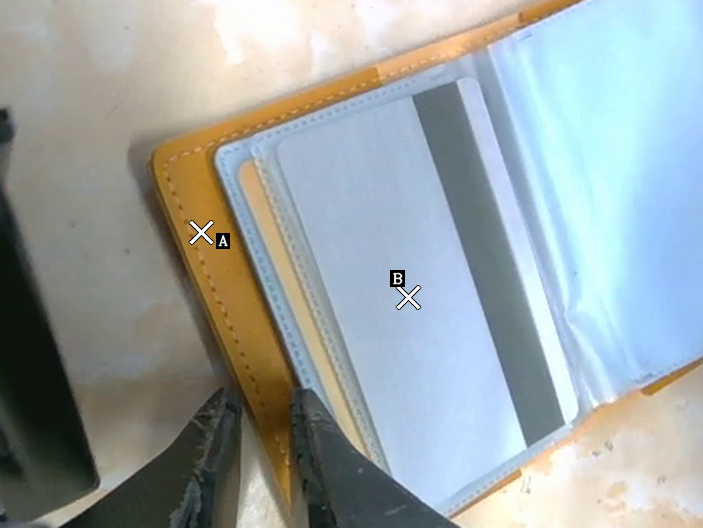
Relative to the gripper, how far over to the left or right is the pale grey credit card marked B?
0.032 m right

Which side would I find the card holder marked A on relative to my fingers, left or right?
left

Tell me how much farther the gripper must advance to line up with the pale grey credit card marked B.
0.023 m

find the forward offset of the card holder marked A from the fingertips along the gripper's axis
0.025 m

